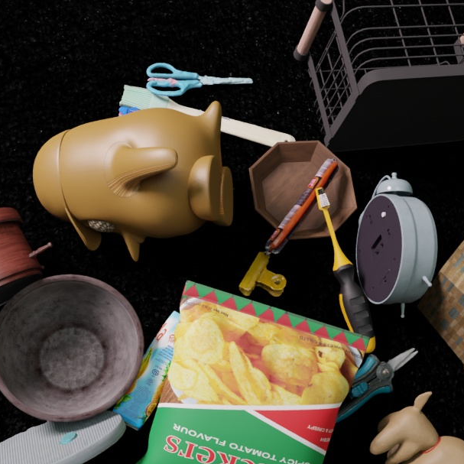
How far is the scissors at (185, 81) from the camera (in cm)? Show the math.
Opposite edges: (149, 66), (250, 84)
True size parallel to the image plane ≈ 12.7 cm
Size in pixels = √((250 − 149)² + (84 − 66)²) = 103 px
Focal length ≈ 700 px
Distance = focal length × true size / size in pixels = 700 × 12.7 / 103 = 86.3 cm
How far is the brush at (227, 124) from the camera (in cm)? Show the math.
Opposite edges: (121, 98), (293, 138)
True size parallel to the image plane ≈ 21.5 cm
Size in pixels = √((293 − 121)² + (138 − 98)²) = 177 px
Distance = focal length × true size / size in pixels = 700 × 21.5 / 177 = 85.0 cm
